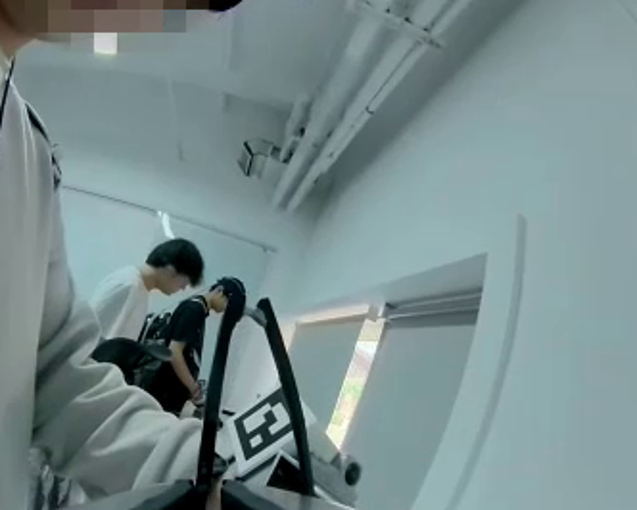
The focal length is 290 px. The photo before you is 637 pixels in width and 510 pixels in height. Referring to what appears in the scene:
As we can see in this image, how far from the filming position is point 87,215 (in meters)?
2.025

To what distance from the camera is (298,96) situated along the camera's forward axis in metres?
2.024

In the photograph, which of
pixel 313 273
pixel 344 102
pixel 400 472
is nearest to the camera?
pixel 400 472

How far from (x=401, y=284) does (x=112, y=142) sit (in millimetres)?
2609

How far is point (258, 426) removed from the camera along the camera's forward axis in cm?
17.6

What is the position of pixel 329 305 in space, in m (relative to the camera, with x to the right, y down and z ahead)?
(0.069, 0.296, 1.773)

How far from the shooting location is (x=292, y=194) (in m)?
2.542

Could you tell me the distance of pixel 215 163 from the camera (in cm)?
252.3

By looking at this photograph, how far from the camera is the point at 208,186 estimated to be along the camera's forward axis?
8.094 feet

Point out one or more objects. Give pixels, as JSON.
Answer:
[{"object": "black-framed glasses", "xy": [208, 422]}]

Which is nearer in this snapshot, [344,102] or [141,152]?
[344,102]

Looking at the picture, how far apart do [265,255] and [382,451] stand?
73.25 inches

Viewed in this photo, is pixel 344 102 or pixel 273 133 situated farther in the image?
pixel 273 133

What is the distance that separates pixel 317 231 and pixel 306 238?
0.157m

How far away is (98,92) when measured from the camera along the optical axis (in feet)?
7.354

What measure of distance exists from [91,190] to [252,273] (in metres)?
1.617

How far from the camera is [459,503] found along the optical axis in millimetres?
499

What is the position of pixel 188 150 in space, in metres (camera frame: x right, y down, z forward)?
(-1.067, -0.983, 2.454)
